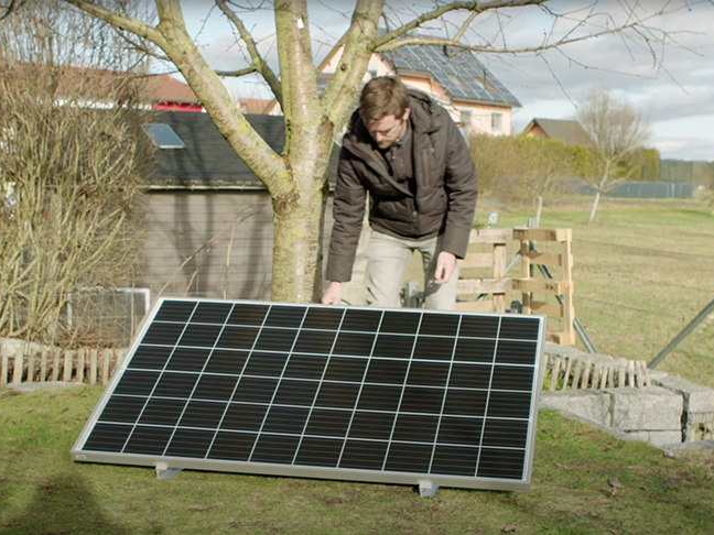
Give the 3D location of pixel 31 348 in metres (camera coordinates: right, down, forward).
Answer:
(-2.94, 0.73, 7.51)

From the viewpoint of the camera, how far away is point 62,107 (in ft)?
29.3

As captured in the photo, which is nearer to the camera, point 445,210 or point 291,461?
point 291,461

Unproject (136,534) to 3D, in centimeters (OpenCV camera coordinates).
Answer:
(-98, 118, 368)

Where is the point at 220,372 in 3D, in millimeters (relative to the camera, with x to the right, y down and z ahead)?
(-758, 586, 4624)

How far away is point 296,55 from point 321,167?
862 mm

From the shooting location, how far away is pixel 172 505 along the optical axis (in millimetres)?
4007

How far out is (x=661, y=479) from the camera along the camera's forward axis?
4.69m

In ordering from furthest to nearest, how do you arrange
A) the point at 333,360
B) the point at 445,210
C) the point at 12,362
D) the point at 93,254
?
1. the point at 93,254
2. the point at 12,362
3. the point at 445,210
4. the point at 333,360

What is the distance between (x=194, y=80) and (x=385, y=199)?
5.44 feet

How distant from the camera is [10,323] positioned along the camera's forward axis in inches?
345

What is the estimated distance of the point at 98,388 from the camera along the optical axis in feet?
22.0

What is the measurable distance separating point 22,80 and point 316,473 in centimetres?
653

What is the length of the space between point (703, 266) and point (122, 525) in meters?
21.7

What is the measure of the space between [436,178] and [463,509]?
6.95 ft

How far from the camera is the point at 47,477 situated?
4398mm

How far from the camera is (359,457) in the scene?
159 inches

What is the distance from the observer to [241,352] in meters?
4.72

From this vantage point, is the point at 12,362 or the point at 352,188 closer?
the point at 352,188

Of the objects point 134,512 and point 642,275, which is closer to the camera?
point 134,512

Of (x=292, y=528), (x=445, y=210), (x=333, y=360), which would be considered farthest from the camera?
(x=445, y=210)

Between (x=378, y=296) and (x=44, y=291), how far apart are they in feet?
15.6

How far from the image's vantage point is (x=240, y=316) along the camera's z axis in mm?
5006
